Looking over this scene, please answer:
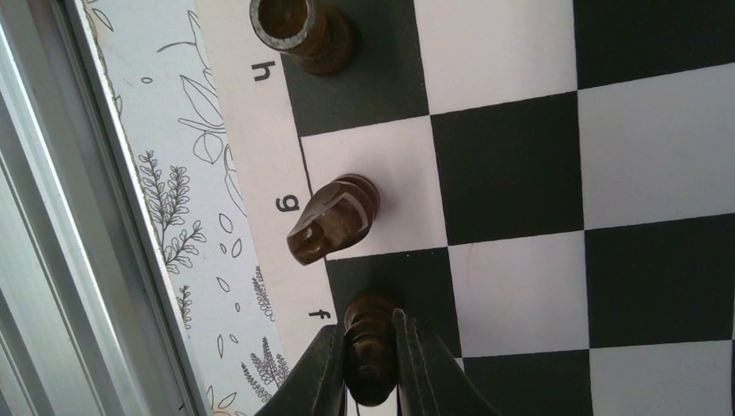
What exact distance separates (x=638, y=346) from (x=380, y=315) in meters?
0.08

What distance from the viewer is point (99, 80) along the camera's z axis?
11.8 centimetres

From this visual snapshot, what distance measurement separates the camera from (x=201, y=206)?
11.7cm

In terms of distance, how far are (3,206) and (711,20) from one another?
0.21 meters

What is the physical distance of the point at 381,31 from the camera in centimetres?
9.6

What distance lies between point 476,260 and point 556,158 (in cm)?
3.5

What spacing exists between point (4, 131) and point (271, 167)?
0.286ft

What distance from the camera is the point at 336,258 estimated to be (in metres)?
0.11

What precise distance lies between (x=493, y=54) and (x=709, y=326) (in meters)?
0.10

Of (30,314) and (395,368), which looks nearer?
(395,368)

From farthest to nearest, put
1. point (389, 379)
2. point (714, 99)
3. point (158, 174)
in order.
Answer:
point (158, 174)
point (714, 99)
point (389, 379)

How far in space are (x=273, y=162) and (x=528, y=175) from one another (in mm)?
71

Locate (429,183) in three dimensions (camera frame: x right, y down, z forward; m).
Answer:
(0.017, -0.007, 0.104)

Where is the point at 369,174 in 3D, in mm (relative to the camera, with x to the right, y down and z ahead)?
(1, -9, 106)

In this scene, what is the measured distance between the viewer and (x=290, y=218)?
0.11 m

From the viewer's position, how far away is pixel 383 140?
10.3 centimetres

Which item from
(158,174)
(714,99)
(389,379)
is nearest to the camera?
(389,379)

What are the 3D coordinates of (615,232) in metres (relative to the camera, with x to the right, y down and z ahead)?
(0.067, 0.007, 0.100)

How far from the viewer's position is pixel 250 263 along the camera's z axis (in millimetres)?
119

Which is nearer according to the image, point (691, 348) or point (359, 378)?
point (359, 378)

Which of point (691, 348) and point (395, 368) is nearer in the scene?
point (395, 368)

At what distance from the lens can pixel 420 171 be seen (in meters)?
0.10

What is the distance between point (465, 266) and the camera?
0.11 m
